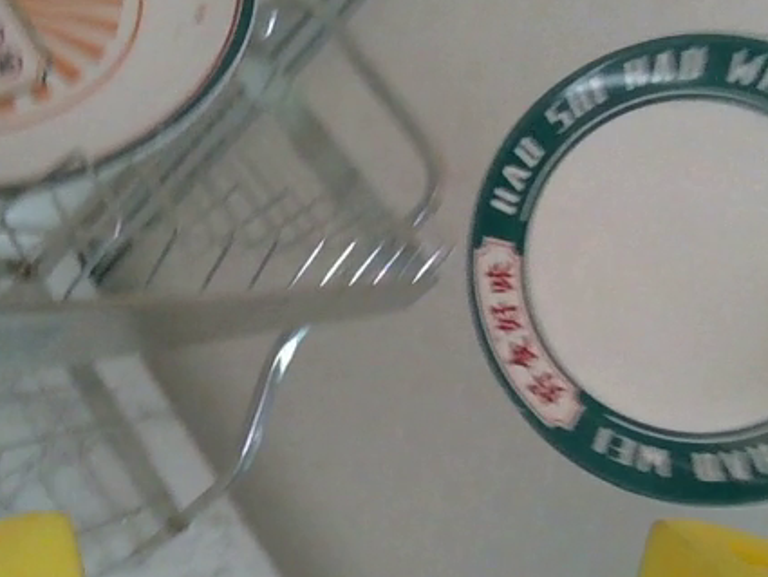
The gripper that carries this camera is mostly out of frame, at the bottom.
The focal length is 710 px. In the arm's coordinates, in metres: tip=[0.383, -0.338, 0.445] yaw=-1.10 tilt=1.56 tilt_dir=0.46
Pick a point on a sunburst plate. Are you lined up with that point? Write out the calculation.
Sunburst plate: at (15, 11)
Where the gripper would land if it went straight down: below the picture
Gap right in the picture ~ -0.118 m
Gap up in the picture ~ 0.192 m
Picture right, in the arm's axes = (cos(yaw), sin(yaw)) = (cos(-1.10), sin(-1.10)) = (0.454, -0.891)
Picture up, in the arm's axes = (-sin(yaw), cos(yaw)) = (0.891, 0.454)
Move = gap right * picture right + gap up * picture up = -0.118 * (0.454, -0.891) + 0.192 * (0.891, 0.454) = (0.117, 0.192) m
New position = tip + move = (0.383, -0.338) + (0.117, 0.192) = (0.500, -0.146) m
Length of the move = sqrt(0.117**2 + 0.192**2) = 0.225 m
Lined up (within 0.02 m)? 0.225 >= 0.02, so no
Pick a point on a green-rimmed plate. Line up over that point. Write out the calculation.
Green-rimmed plate: at (682, 264)
Where the gripper would land if it went straight down: below the picture
Gap right in the picture ~ 0.121 m
Gap up in the picture ~ 0.189 m
Picture right, in the arm's axes = (cos(yaw), sin(yaw)) = (cos(-1.10), sin(-1.10)) = (0.454, -0.891)
Picture up, in the arm's axes = (-sin(yaw), cos(yaw)) = (0.891, 0.454)
Move = gap right * picture right + gap up * picture up = 0.121 * (0.454, -0.891) + 0.189 * (0.891, 0.454) = (0.223, -0.022) m
New position = tip + move = (0.383, -0.338) + (0.223, -0.022) = (0.606, -0.360) m
Length of the move = sqrt(0.223**2 + (-0.022)**2) = 0.224 m
Lined up to begin with (within 0.02 m)? 0.224 >= 0.02, so no
